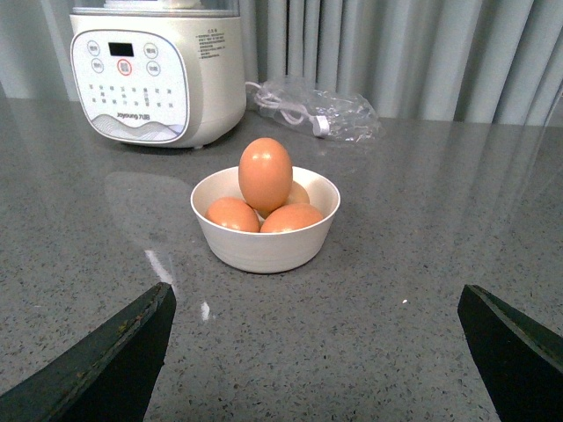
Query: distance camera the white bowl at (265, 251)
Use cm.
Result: 24.7 centimetres
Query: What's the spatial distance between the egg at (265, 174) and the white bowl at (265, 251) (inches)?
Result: 2.3 inches
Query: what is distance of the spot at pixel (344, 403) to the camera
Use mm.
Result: 184 millimetres
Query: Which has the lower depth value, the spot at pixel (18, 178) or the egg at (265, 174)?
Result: the egg at (265, 174)
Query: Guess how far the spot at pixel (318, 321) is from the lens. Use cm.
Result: 23.2 centimetres
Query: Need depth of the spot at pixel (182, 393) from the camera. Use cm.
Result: 18.6 centimetres
